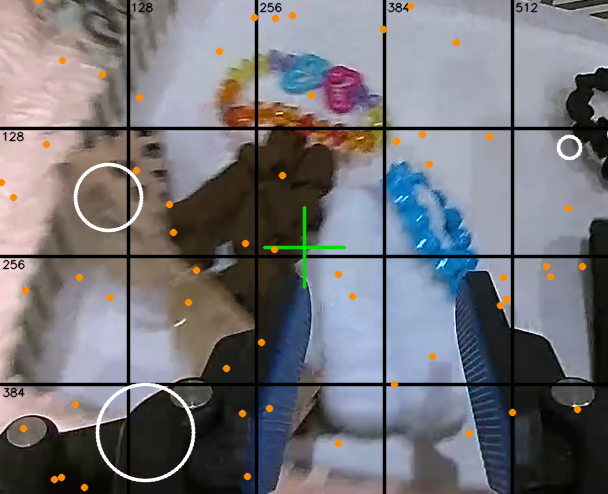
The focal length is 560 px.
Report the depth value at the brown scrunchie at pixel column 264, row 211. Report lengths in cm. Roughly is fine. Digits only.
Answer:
20
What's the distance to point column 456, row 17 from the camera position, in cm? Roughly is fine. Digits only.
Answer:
25
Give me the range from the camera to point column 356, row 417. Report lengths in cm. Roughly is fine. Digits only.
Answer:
17
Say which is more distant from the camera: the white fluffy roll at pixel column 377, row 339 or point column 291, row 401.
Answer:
white fluffy roll at pixel column 377, row 339
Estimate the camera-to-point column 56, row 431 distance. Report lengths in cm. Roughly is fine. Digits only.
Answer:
8
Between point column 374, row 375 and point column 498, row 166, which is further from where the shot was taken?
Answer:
point column 498, row 166
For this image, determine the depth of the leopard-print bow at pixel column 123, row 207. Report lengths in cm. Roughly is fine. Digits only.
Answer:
18
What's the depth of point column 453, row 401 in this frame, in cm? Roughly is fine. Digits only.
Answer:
16
